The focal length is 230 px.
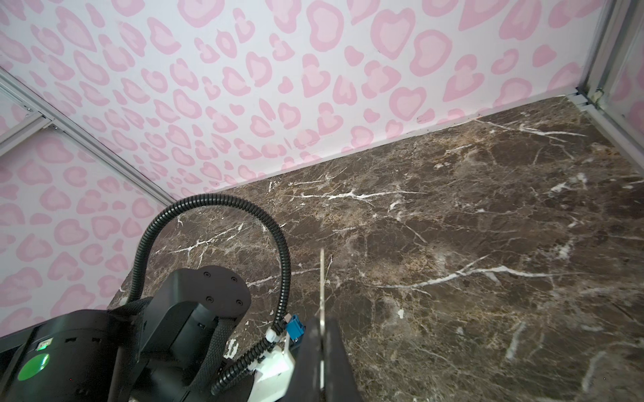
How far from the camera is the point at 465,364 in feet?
0.82

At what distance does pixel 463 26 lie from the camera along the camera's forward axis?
37.5 cm

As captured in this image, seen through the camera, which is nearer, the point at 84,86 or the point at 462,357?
the point at 462,357

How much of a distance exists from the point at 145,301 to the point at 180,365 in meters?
0.07

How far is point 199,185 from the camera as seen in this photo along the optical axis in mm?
806

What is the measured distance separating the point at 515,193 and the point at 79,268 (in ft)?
3.48

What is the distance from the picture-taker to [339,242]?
41.7 centimetres

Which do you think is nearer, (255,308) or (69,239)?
(255,308)

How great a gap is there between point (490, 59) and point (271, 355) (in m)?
0.54

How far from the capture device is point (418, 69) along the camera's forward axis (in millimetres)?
432

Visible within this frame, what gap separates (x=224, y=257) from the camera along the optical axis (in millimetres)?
541

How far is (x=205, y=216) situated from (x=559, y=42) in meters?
0.87

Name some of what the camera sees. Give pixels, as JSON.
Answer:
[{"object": "key", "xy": [322, 278]}]

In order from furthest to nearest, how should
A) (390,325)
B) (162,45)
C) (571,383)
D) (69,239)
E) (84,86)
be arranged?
(69,239) > (84,86) > (162,45) > (390,325) > (571,383)

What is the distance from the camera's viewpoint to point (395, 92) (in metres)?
0.47

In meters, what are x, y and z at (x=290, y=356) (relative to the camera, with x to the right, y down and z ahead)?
(-0.027, 0.131, 0.204)

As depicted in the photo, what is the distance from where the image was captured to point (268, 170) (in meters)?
0.68

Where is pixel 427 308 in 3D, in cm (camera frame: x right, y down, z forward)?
(14.0, 13.1, 29.5)
